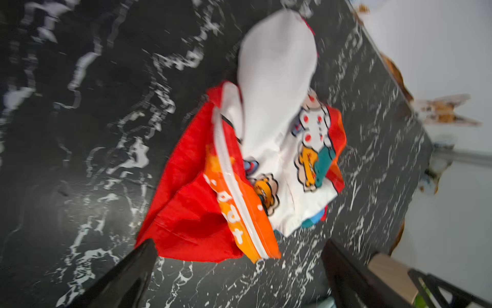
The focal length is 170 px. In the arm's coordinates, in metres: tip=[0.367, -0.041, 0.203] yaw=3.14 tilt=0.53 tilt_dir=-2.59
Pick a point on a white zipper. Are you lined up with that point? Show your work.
White zipper: at (219, 138)
Spot straight below the gripper: (185, 162)
Offset right in the image: about 0.035 m
Offset up in the image: about 0.039 m
Image right, in the arm's axes = (cos(yaw), sin(yaw)) = (cos(3.14), sin(3.14)) = (-1.000, 0.002)
Image up, in the arm's axes = (-sin(yaw), cos(yaw)) = (-0.002, -1.000)
Move = offset right * image right + offset up * image up = 0.035 * (-1.000, 0.002) + 0.039 * (-0.002, -1.000) = (-0.035, -0.039) m
Target = tip + move = (0.367, -0.041) + (-0.035, -0.039) = (0.332, -0.080) m
Distance to move = sqrt((-0.035)^2 + (-0.039)^2) = 0.052 m
Lined up (within 0.02 m)? 0.052 >= 0.02, so no
